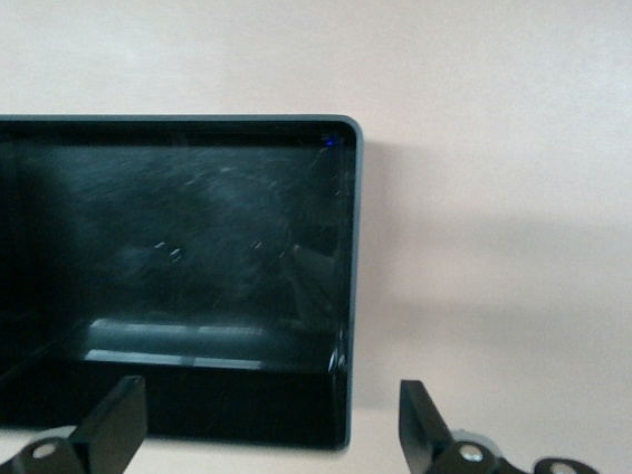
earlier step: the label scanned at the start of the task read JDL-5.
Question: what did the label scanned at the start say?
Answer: it read JDL-5

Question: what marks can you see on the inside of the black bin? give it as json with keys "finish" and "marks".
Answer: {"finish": "glossy", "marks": "faint smudges and light streaks"}

Question: What's the range from the camera to point column 200, row 15? I need it in m.
Answer: ~0.345 m

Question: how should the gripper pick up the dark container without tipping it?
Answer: grip it firmly by the rim and keep it level as you lift.

Question: distance from camera to point column 363, row 306? I need it in m.
Answer: ~0.394 m

Question: Which sits further from the lens, the box located at column 353, row 244 or point column 513, row 266?
Answer: point column 513, row 266

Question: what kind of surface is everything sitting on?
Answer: it's a plain, pale, off-white surface with soft shadows across it.

Question: Estimate the extra distance from the camera to point column 168, row 301 compared with point column 420, row 27. I need it in m.
Answer: ~0.052 m

